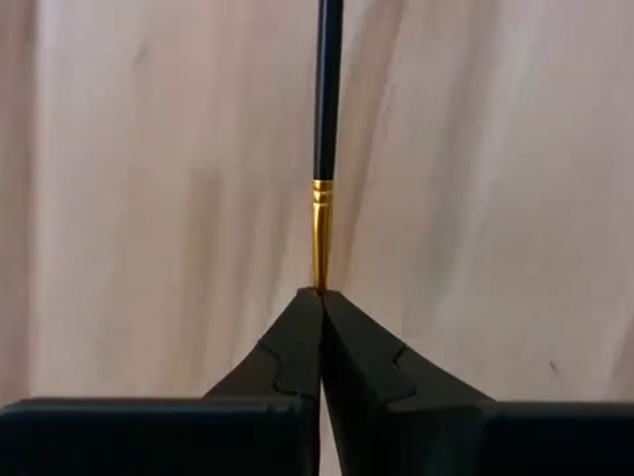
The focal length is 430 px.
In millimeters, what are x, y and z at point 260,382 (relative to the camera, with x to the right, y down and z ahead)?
(-8, 21, 61)

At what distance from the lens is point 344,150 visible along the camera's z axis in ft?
0.39

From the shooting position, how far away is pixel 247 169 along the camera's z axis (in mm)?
119

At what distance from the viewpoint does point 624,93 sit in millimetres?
116

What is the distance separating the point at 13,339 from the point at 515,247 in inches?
6.25

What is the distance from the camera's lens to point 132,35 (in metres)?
0.11

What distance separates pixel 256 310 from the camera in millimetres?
129

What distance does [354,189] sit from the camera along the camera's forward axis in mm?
121

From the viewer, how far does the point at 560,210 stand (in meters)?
0.12

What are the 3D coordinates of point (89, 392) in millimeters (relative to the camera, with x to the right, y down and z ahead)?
(-77, 52, 136)

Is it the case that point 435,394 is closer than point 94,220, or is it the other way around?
point 435,394

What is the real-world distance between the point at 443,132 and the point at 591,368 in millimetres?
84

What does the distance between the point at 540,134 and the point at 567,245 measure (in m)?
0.03

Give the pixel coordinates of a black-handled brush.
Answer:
(329, 79)

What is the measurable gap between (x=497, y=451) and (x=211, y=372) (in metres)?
0.11

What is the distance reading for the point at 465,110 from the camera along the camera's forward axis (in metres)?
0.12

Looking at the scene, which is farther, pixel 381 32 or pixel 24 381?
pixel 24 381
